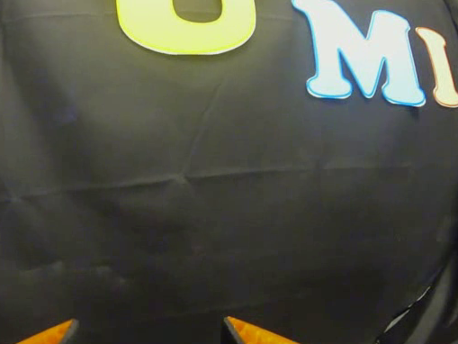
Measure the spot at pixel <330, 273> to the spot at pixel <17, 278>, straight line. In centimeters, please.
75.4 centimeters
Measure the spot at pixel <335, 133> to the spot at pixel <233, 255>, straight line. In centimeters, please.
38.9 centimeters
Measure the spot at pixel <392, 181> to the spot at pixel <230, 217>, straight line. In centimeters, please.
45.5 centimeters
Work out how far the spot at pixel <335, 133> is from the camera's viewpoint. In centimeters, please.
64.2 centimeters
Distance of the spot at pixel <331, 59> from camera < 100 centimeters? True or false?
True
